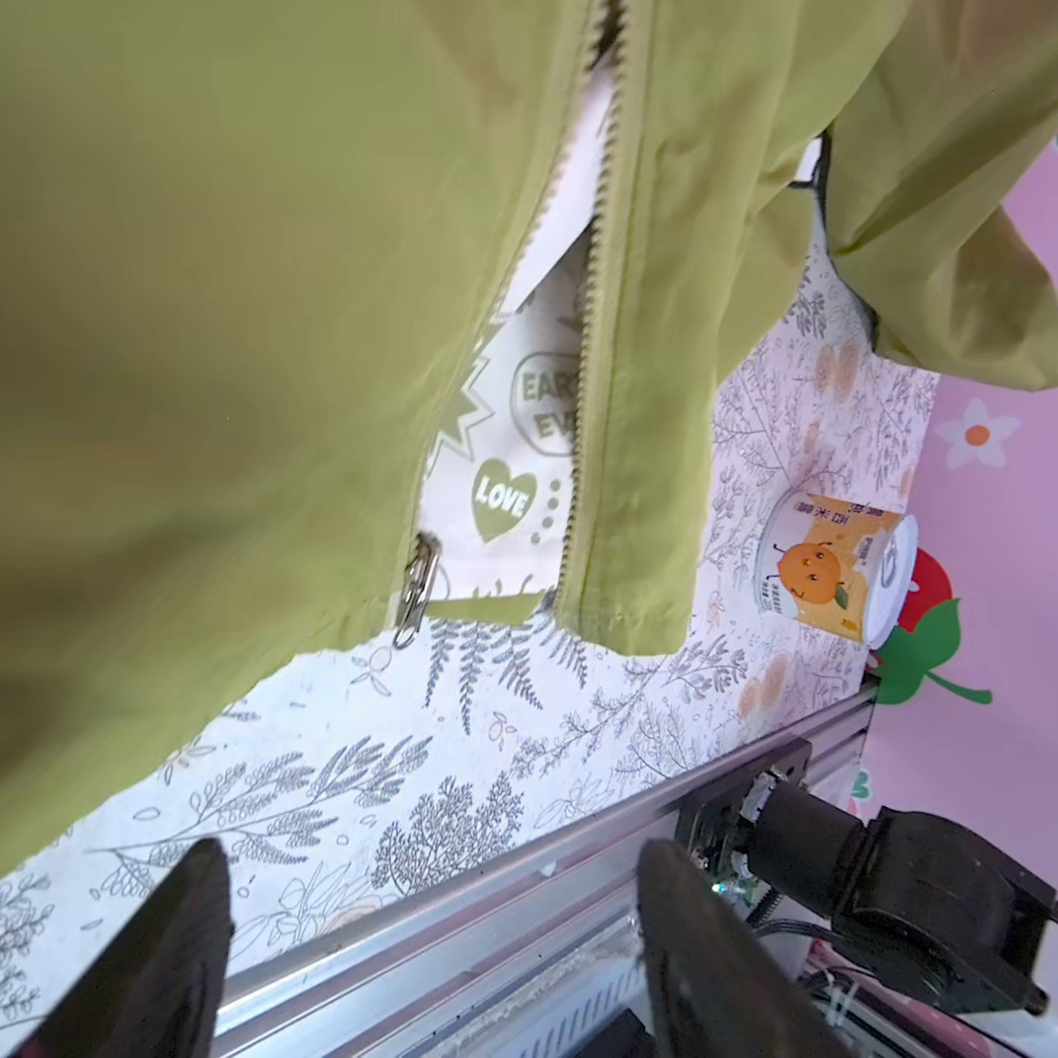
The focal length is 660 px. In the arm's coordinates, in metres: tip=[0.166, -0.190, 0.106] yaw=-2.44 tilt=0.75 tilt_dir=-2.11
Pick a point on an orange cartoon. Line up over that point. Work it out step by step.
Orange cartoon: at (843, 565)
Going straight down, the gripper lands at: (232, 696)
Error right in the image: about 0.336 m
Error up in the image: about -0.049 m (as if seen from straight overhead; perspective puts the point's pixel above the landing spot)
Image right, in the arm's axes = (cos(yaw), sin(yaw)) = (cos(-2.44), sin(-2.44)) = (-0.764, -0.645)
Image up, in the arm's axes = (-sin(yaw), cos(yaw)) = (0.645, -0.764)
Move = error right * image right + error up * image up = 0.336 * (-0.764, -0.645) + (-0.049) * (0.645, -0.764) = (-0.288, -0.179) m
New position = tip + move = (0.166, -0.190) + (-0.288, -0.179) = (-0.122, -0.369) m
Length of the move = sqrt((-0.288)^2 + (-0.179)^2) = 0.339 m
Already lined up (within 0.02 m)? 0.339 >= 0.02, so no
